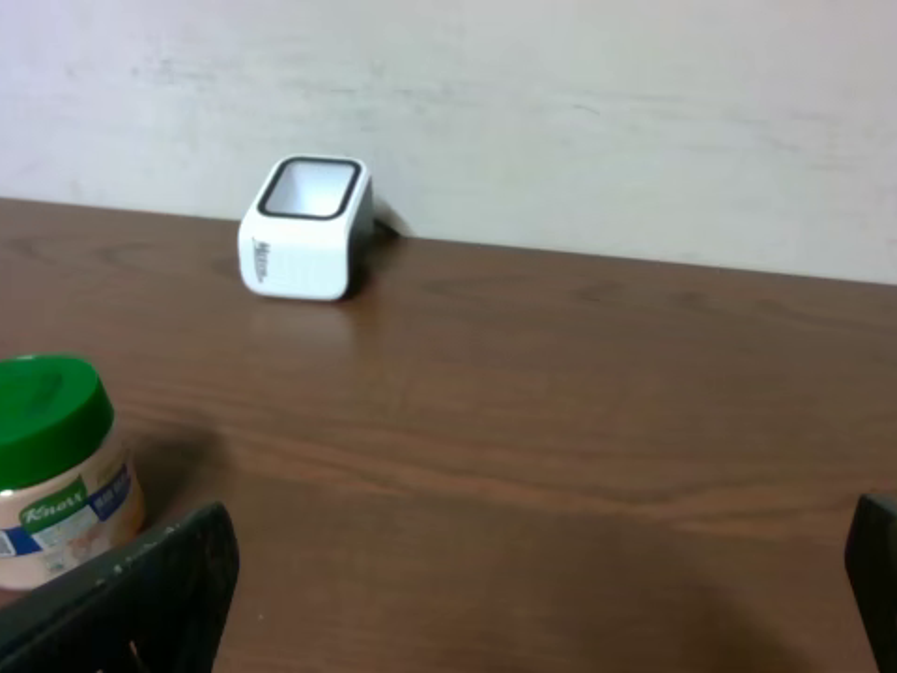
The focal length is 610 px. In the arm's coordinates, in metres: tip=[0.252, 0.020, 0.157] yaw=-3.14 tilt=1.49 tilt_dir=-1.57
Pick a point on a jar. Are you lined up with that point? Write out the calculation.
Jar: at (43, 505)
Spot straight below the gripper: below the image
Gap right in the image: about -0.189 m
Gap up in the image: about 0.105 m
Image right, in the arm's axes = (cos(yaw), sin(yaw)) = (cos(-3.14), sin(-3.14)) = (-1.000, -0.002)
Image up, in the arm's axes = (-sin(yaw), cos(yaw)) = (0.002, -1.000)
Move = gap right * image right + gap up * image up = -0.189 * (-1.000, -0.002) + 0.105 * (0.002, -1.000) = (0.189, -0.105) m
New position = tip + move = (0.252, 0.020) + (0.189, -0.105) = (0.441, -0.085) m
Length of the move = sqrt(0.189^2 + (-0.105)^2) = 0.216 m
Lined up (within 0.02 m)? 0.216 >= 0.02, so no
